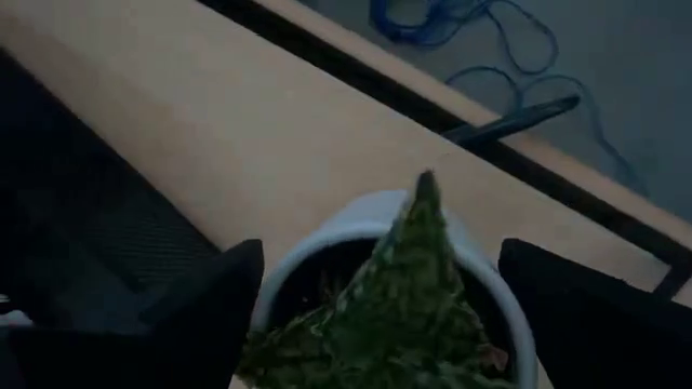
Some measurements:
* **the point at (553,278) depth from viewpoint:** 3.2in
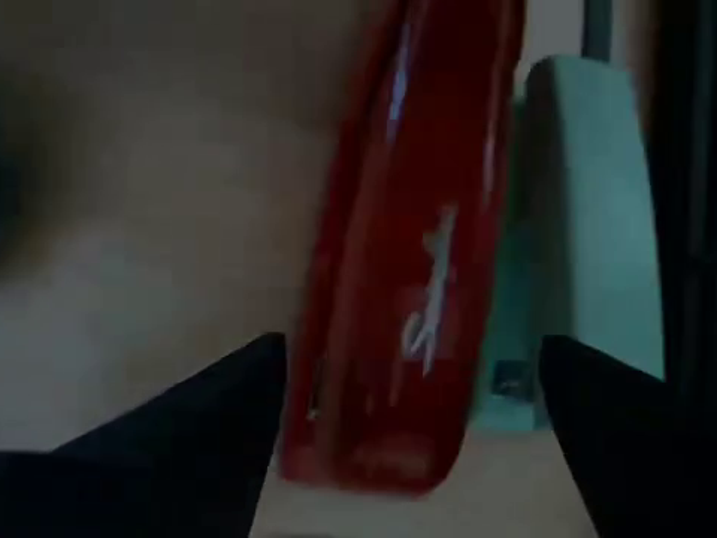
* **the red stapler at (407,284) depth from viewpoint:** 4.4in
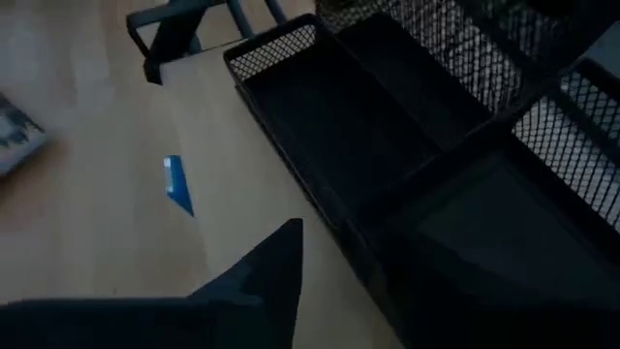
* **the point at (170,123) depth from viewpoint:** 14.3in
